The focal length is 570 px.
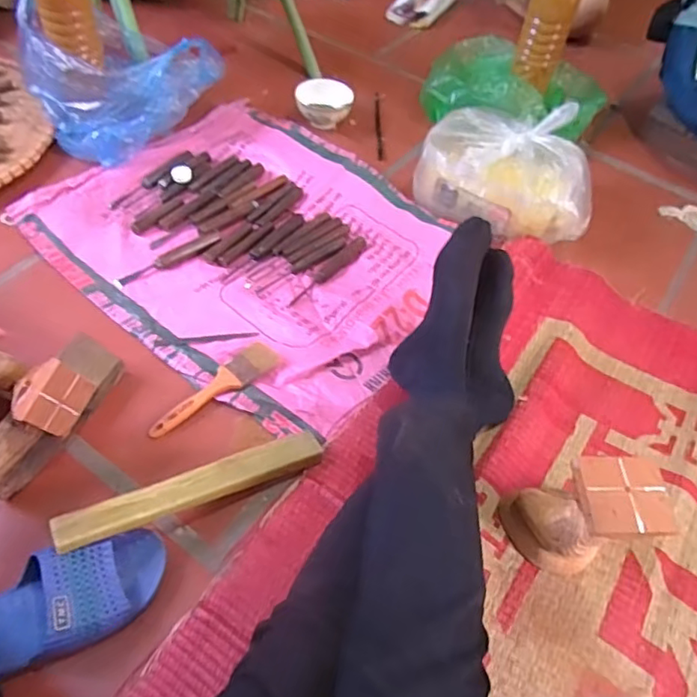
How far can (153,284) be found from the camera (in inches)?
32.59

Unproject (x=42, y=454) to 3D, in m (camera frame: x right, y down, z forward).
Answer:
(-0.338, 0.117, 0.635)

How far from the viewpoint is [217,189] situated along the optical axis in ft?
3.092

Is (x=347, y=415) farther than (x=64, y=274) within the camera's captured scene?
No

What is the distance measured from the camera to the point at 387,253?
2.916 ft

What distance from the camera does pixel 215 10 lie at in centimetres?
129.5

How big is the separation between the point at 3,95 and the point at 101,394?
2.269 ft

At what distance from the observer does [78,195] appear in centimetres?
90.9

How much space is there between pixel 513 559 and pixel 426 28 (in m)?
1.197

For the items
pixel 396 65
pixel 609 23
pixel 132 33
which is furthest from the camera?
pixel 609 23

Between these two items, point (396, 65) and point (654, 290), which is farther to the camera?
point (396, 65)

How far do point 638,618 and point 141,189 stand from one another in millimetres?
902

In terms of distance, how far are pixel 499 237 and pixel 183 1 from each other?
3.101ft

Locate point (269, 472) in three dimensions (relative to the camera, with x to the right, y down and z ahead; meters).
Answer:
(-0.089, 0.139, 0.643)

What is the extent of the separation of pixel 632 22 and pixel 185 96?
1171 millimetres

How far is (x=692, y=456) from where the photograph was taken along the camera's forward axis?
0.720 m

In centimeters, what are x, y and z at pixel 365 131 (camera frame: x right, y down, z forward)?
(3.3, -41.2, 108.6)

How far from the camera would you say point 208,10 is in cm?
129.1

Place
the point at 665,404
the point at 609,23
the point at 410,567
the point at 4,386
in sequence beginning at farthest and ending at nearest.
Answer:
the point at 609,23 → the point at 665,404 → the point at 4,386 → the point at 410,567

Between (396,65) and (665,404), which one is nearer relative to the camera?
(665,404)

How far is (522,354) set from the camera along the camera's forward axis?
0.796 m

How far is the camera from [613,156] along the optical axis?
1.112 metres

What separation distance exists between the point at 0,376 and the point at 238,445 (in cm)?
26.7
